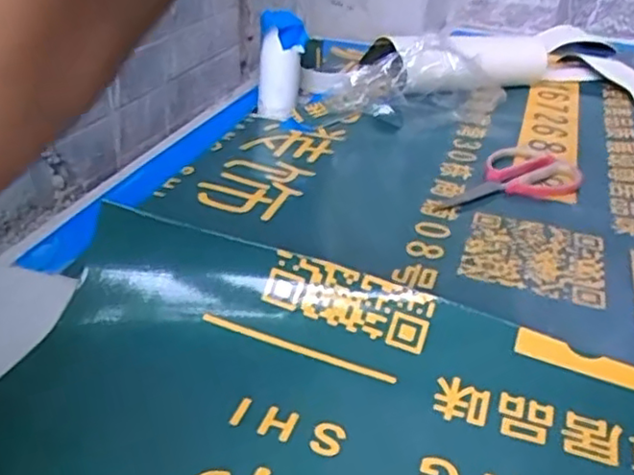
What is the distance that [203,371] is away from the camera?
0.415 metres

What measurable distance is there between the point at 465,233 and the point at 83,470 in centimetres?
37.8

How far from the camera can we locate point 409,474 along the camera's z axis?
0.368m

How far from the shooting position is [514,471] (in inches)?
14.56

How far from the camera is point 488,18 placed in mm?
1242

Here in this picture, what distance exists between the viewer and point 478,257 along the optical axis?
55.7 centimetres

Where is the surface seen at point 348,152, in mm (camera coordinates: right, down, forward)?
(37, -103, 790)

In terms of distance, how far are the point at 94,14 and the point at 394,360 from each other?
12.43 inches

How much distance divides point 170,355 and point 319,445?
113 mm

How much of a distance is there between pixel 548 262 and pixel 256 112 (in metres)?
0.421

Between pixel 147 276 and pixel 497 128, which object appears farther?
pixel 497 128

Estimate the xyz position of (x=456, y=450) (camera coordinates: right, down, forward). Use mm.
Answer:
(81, 124, 382)

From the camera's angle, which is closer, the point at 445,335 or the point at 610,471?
the point at 610,471

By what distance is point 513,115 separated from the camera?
86.4 cm

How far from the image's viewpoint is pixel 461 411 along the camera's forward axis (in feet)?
1.334

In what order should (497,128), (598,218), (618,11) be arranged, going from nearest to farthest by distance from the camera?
(598,218)
(497,128)
(618,11)

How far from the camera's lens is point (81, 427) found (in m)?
0.373

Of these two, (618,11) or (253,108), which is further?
(618,11)

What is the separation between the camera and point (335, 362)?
431 millimetres

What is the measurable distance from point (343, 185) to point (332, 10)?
377 mm

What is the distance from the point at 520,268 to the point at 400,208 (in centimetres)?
30.5

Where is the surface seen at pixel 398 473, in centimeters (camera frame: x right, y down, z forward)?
(4.5, 13.3, 36.8)

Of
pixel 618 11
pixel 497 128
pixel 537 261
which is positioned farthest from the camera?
pixel 618 11
